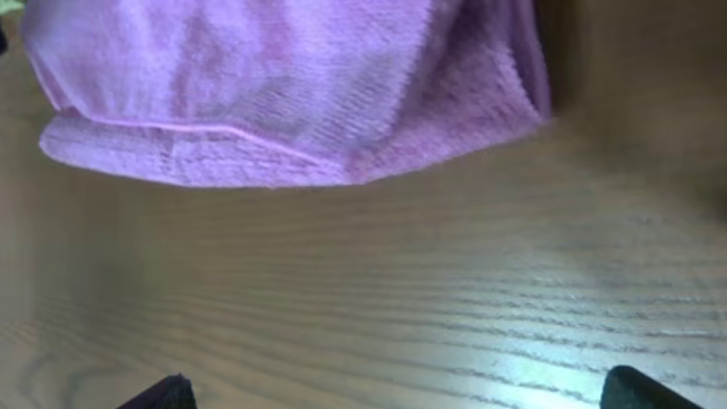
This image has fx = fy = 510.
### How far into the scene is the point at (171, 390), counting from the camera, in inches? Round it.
3 in

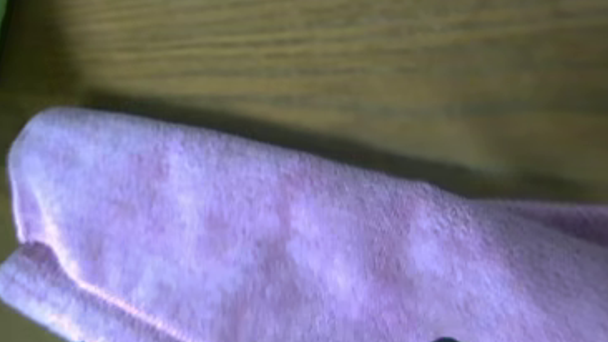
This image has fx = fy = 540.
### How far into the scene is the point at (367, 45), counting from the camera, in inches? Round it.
9 in

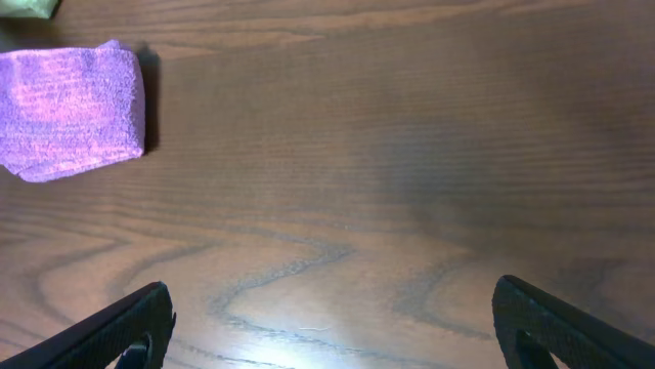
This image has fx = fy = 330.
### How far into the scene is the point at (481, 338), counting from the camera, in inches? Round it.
8 in

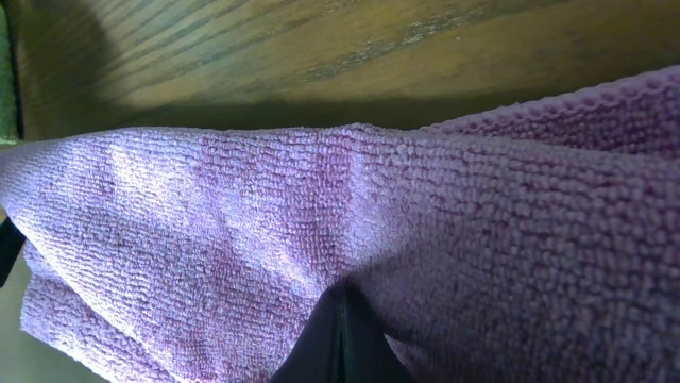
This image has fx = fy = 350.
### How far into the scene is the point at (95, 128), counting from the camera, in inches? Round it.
7 in

